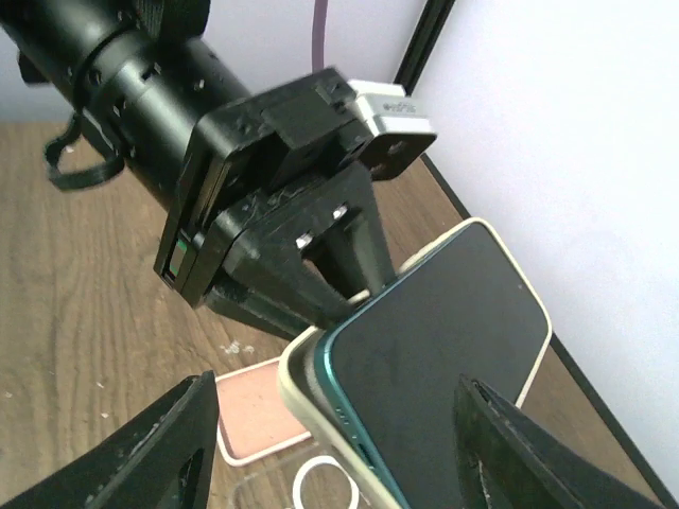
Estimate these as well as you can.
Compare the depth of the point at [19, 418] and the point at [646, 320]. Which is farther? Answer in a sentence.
Checking the point at [19, 418] against the point at [646, 320], the farther from the camera turns out to be the point at [646, 320].
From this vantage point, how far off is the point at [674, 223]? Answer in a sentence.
The point at [674, 223] lies at roughly 41.3 centimetres from the camera.
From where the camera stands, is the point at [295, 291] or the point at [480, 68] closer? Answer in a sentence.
Between the point at [295, 291] and the point at [480, 68], the lens is nearest to the point at [295, 291].
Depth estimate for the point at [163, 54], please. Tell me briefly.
The point at [163, 54] sits 14.3 centimetres from the camera.
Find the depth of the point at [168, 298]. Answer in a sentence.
From the viewpoint of this photo, the point at [168, 298] is 40.8 centimetres away.
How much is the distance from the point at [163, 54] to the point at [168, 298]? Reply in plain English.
Straight-line distance, the point at [163, 54] to the point at [168, 298]: 30.7 centimetres.
